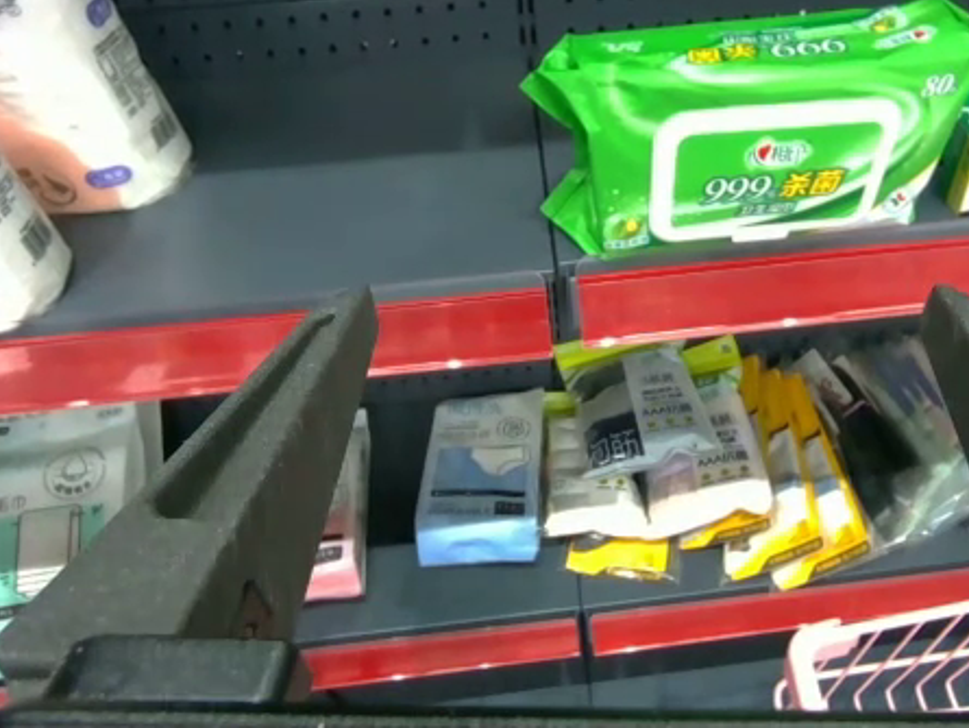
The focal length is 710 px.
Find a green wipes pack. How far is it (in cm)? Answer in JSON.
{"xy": [756, 129], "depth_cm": 32.3}
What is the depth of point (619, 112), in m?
0.314
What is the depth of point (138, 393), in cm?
36.6
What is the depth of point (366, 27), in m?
0.549
